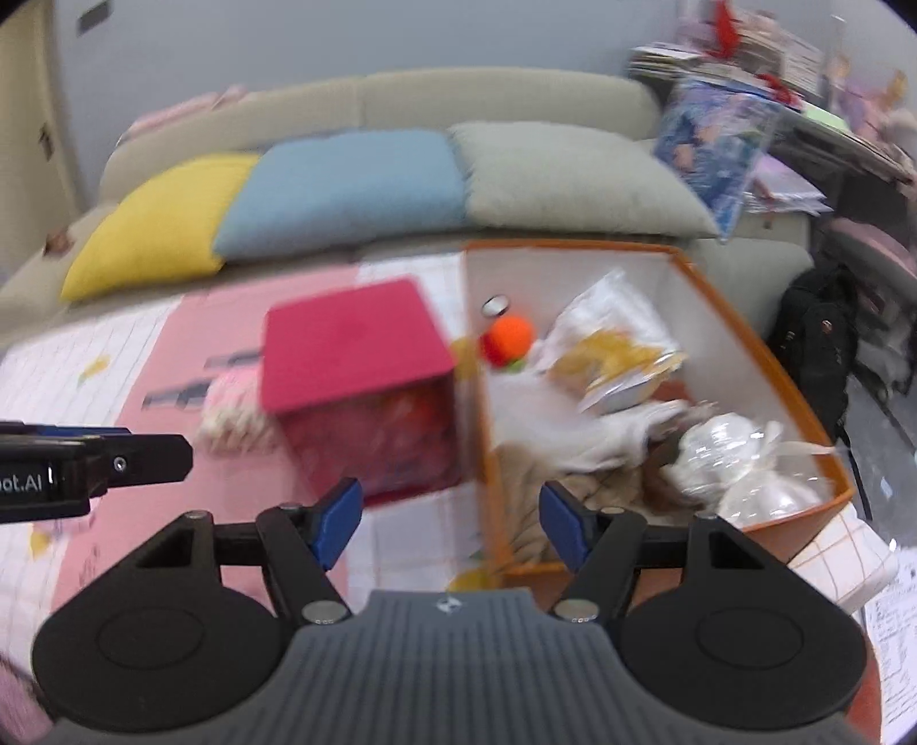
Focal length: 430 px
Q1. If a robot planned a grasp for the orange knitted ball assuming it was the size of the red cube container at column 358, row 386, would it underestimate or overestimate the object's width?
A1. Overestimate.

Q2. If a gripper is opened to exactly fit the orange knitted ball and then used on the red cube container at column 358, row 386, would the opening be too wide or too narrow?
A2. Too narrow.

